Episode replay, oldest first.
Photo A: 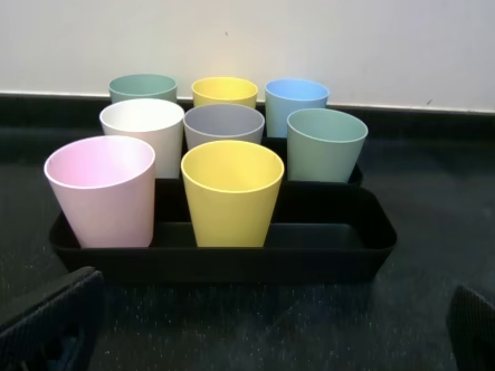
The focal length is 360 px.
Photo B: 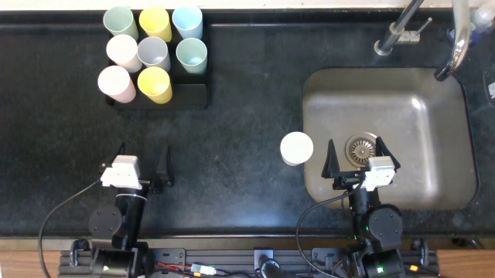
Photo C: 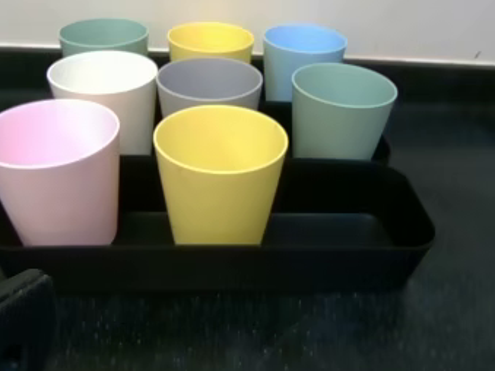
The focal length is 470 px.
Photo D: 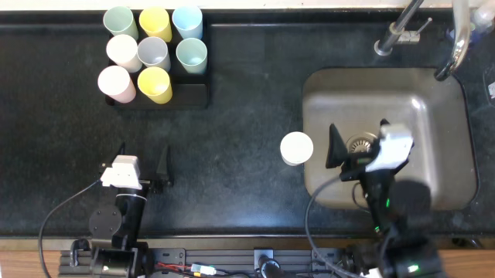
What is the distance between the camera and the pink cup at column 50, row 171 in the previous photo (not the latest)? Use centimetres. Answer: 23.1
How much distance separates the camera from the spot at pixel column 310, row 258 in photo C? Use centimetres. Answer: 26.9
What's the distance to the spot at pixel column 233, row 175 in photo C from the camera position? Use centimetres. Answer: 23.5
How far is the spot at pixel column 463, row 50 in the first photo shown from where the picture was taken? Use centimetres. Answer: 45.9
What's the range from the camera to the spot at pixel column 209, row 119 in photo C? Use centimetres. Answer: 28.5
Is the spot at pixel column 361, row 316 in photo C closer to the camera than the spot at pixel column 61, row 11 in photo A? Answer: yep
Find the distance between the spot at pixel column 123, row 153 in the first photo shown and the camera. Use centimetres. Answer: 28.6
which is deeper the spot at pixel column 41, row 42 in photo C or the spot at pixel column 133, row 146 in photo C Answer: spot at pixel column 41, row 42 in photo C
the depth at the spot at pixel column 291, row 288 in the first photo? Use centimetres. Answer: 28.3
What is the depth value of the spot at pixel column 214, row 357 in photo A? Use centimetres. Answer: 23.2
